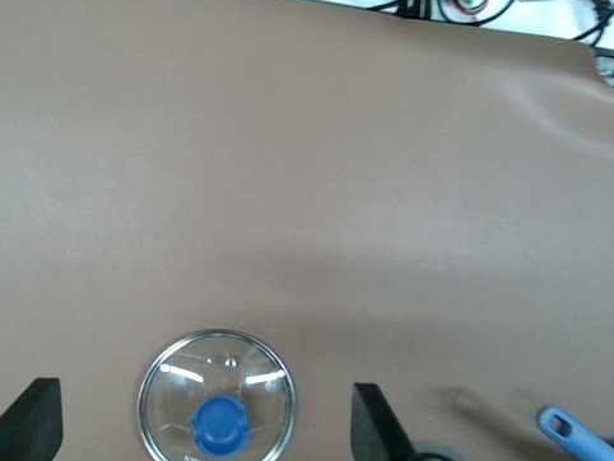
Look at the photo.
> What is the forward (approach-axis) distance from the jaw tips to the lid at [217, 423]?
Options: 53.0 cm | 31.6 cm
31.6 cm
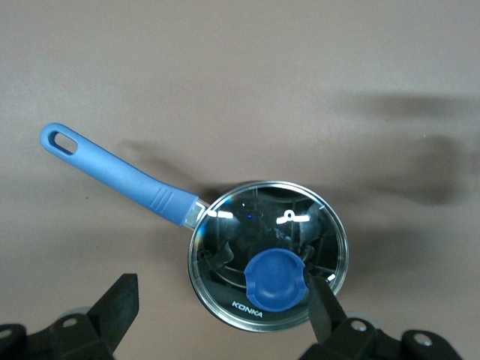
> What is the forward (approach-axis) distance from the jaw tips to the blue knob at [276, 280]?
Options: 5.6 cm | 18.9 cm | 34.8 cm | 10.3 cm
10.3 cm
